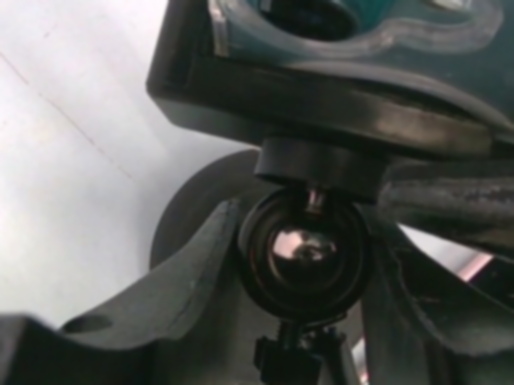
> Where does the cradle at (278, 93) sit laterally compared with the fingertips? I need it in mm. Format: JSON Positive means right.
{"right_mm": -5}
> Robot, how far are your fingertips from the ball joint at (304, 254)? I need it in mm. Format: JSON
{"estimate_mm": 45}
